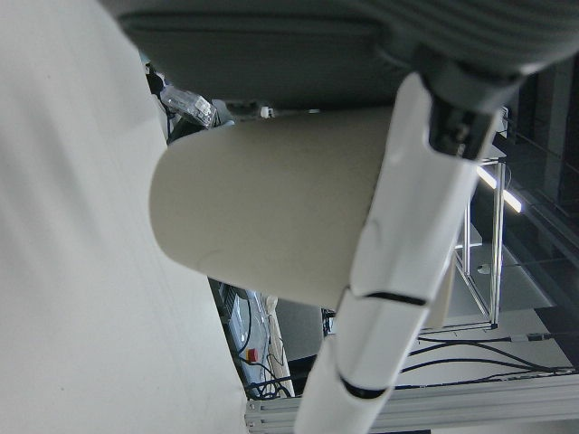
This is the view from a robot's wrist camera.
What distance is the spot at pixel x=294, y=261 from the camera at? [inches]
around 4.3 in
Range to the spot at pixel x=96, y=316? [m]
around 0.328 m
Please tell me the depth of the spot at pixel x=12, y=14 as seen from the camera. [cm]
around 28.0 cm
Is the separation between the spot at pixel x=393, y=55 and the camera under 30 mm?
no
